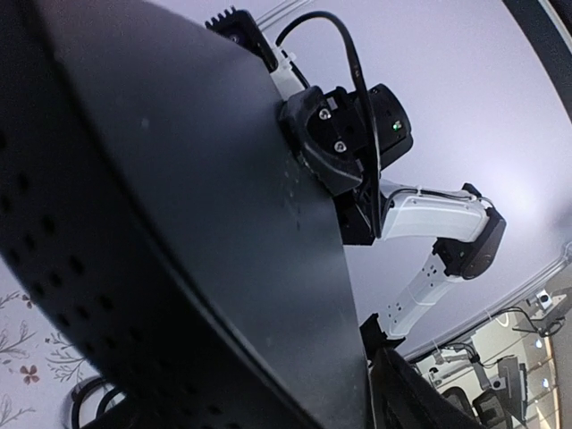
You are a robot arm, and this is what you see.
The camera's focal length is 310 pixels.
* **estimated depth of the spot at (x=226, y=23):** 16.8 cm
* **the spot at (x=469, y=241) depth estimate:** 37.4 cm
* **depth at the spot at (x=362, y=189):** 28.2 cm
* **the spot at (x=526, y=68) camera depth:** 61.4 cm
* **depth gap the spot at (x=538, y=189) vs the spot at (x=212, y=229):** 62.4 cm
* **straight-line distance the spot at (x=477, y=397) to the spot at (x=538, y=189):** 113.5 cm
